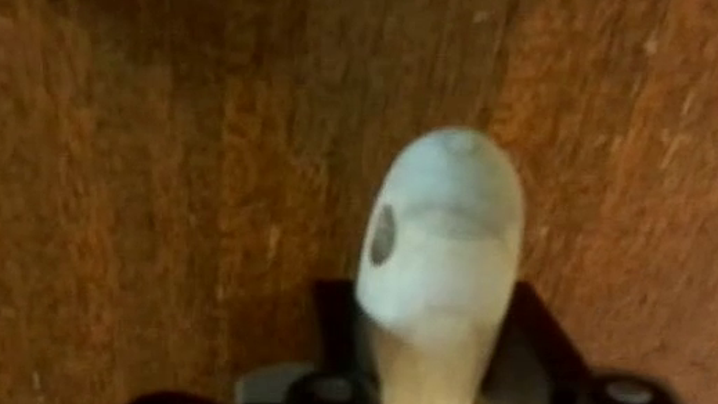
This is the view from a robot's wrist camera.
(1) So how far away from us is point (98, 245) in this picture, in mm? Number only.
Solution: 197
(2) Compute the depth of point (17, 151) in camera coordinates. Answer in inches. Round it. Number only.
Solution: 7
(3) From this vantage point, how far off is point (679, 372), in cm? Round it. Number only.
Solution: 31
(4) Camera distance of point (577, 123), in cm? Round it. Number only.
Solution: 23
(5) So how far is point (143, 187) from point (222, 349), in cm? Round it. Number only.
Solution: 5
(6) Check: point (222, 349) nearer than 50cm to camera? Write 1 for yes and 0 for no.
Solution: 1
